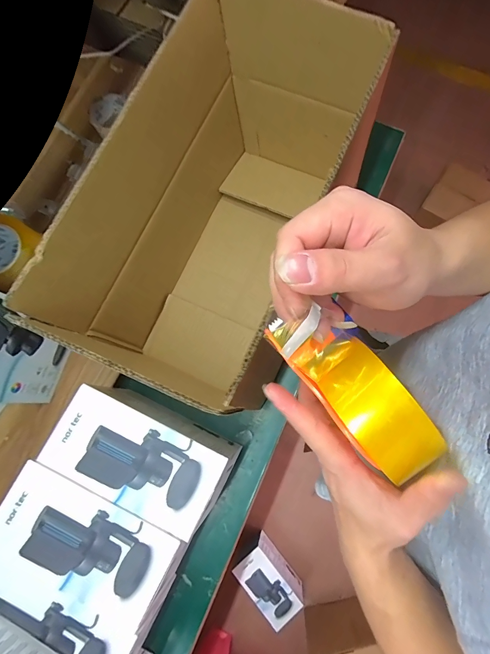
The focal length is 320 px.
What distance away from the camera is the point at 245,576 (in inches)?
40.89

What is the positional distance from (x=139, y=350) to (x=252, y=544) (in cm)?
100.1

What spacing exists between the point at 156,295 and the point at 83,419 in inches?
9.90

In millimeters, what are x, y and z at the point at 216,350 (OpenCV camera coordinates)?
(-42, 47, 612)

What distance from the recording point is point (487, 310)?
24.6 centimetres

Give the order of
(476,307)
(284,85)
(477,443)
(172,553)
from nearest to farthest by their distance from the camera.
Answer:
(477,443) → (476,307) → (172,553) → (284,85)

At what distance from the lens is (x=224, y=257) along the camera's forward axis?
0.66 m

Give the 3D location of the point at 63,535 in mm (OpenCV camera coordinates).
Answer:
(-225, 271, 441)

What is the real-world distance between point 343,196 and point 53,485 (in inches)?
19.56

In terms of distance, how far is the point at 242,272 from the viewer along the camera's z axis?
63.9 cm

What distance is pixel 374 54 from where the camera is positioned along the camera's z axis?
0.42m

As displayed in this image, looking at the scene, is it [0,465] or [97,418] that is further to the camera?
[0,465]

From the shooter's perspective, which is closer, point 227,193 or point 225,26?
point 225,26

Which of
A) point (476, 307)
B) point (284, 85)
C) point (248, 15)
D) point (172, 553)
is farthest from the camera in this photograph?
point (284, 85)

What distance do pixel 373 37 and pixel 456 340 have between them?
1.300ft

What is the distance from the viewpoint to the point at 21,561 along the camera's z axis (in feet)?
1.45

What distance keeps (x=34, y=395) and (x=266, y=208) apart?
1.696ft

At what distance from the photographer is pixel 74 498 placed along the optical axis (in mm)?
449

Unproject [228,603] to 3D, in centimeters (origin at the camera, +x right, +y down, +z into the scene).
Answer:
(-4.5, 105.9, 119.8)

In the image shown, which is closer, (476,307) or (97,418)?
(476,307)

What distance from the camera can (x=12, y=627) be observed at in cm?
41.3

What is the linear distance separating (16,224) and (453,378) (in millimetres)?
621

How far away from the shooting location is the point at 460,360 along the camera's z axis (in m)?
0.24
